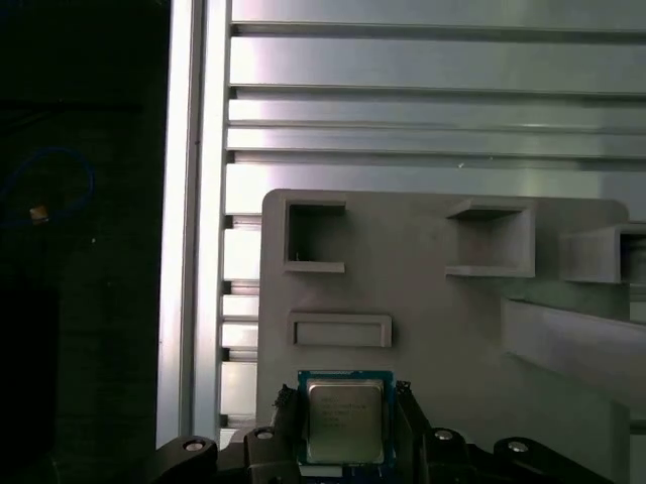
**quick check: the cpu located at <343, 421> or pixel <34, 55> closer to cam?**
cpu located at <343, 421>

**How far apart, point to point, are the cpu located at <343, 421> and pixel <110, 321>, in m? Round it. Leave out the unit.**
1.12

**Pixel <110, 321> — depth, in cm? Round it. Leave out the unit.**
108

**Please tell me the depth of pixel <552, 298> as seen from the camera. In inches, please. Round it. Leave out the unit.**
9

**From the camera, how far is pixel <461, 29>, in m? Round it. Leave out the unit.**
0.25

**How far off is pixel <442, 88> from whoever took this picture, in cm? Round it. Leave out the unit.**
25

